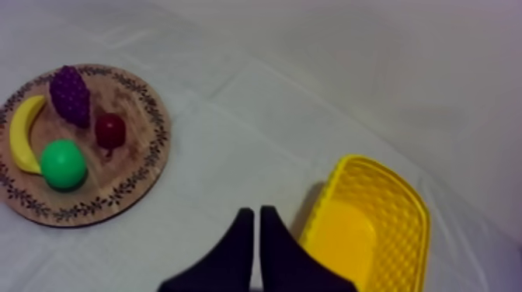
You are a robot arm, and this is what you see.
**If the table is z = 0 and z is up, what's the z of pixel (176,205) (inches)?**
~0.0 inches

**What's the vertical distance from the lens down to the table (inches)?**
~14.8 inches

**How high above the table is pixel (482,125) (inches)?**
~6.7 inches

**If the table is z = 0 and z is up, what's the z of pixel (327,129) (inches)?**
~0.0 inches

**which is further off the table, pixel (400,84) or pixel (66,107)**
pixel (400,84)

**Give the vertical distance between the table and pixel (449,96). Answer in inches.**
~6.7 inches

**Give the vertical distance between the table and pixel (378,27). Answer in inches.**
~7.6 inches

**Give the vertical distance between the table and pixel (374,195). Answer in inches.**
~1.9 inches

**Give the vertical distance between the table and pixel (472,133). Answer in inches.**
~5.5 inches

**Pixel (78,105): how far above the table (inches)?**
~1.4 inches

